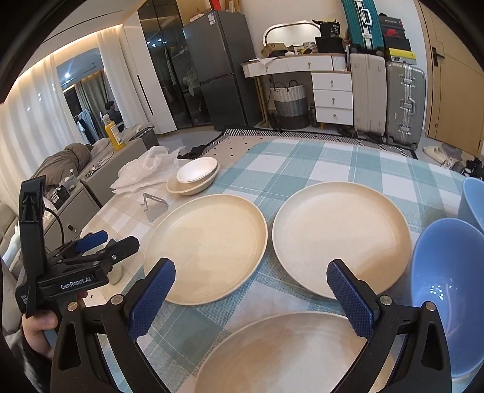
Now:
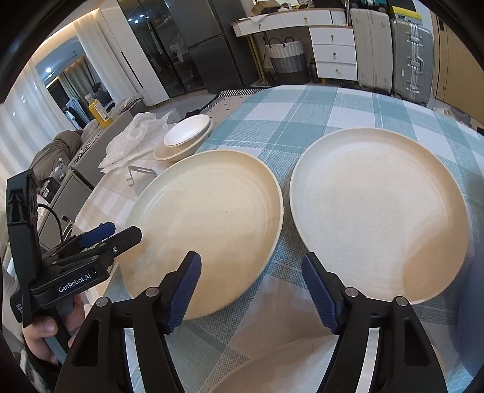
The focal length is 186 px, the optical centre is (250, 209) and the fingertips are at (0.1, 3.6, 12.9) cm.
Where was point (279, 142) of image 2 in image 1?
[271, 191]
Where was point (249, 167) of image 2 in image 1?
[246, 208]
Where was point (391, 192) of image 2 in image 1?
[349, 228]
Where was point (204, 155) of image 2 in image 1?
[212, 197]
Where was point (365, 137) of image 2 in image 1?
[335, 188]
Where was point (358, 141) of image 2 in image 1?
[329, 191]
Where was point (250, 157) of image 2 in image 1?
[248, 202]
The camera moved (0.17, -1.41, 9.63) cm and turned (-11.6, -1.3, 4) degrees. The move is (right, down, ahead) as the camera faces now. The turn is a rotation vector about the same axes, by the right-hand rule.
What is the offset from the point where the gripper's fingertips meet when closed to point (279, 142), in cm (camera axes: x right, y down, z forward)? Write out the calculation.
In image 1: (271, 191)
Lens distortion: small
Without the rotation = (271, 191) rotated by (11.6, 1.3, -4) degrees = (274, 150)
Shift in y = 150 - 142 = 8 px, too small to triangulate
Estimated depth ≈ 27.2 cm
Right of the camera ≈ 4.5 cm
Down from the camera ≈ -10.3 cm
Offset = (right, down, depth) - fingertips = (4.5, -10.3, 27.2) - (0.1, 3.6, 12.9) = (4.4, -13.9, 14.3) cm
Would the fingertips close on that exact spot? no
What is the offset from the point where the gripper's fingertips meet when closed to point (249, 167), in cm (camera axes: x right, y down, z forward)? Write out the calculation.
In image 1: (246, 208)
Lens distortion: small
Without the rotation = (246, 208) rotated by (11.6, 1.3, -4) degrees = (249, 170)
Shift in y = 170 - 167 = 3 px, too small to triangulate
Estimated depth ≈ 22.3 cm
Right of the camera ≈ -0.1 cm
Down from the camera ≈ -5.2 cm
Offset = (right, down, depth) - fingertips = (-0.1, -5.2, 22.3) - (0.1, 3.6, 12.9) = (-0.2, -8.8, 9.4) cm
Would the fingertips close on that exact spot? no
